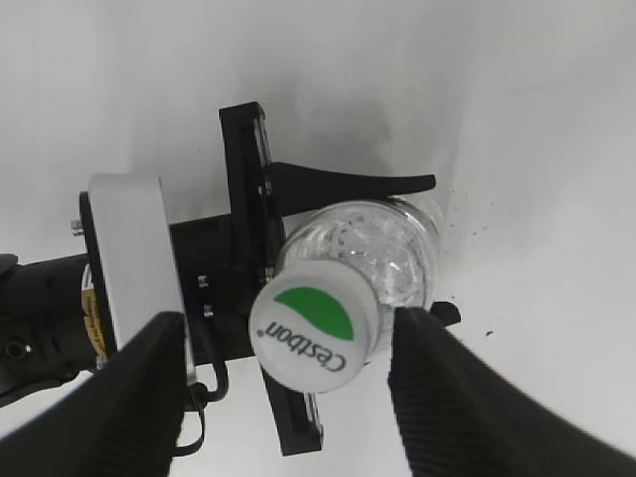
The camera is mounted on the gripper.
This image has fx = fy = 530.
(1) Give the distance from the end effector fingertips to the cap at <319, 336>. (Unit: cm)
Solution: 0.8 cm
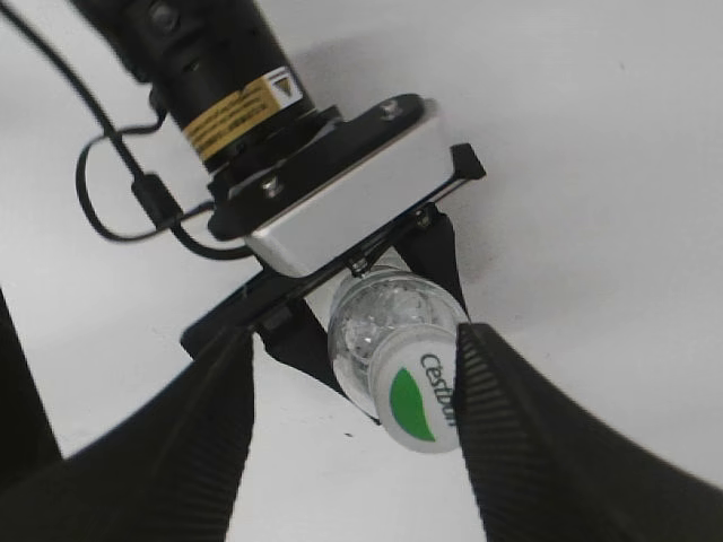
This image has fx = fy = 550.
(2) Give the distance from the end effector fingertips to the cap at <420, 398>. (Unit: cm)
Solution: 3.4 cm
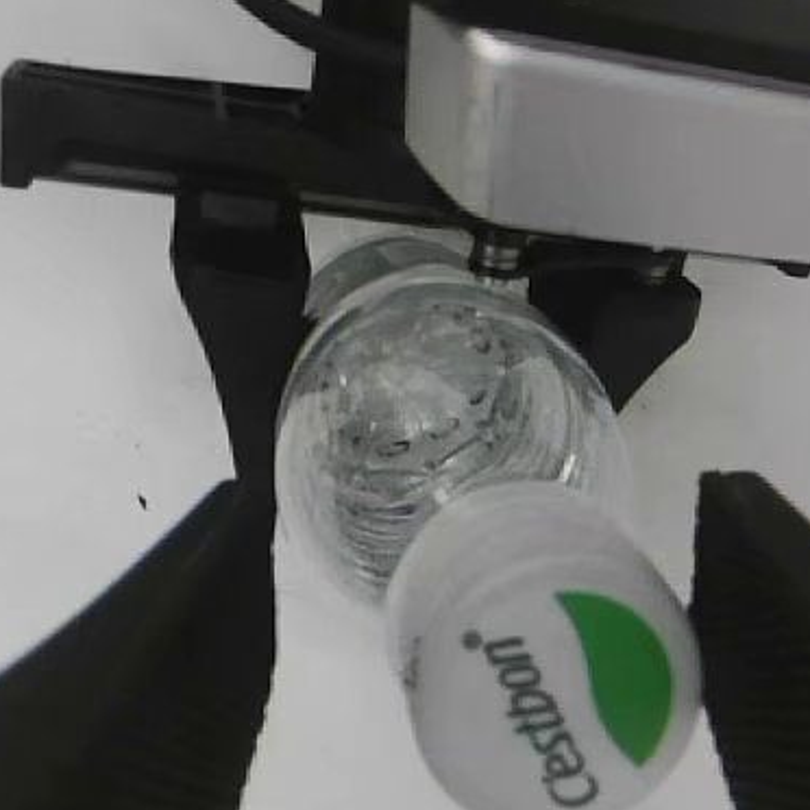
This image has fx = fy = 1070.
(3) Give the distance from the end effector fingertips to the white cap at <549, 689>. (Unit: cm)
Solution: 1.9 cm
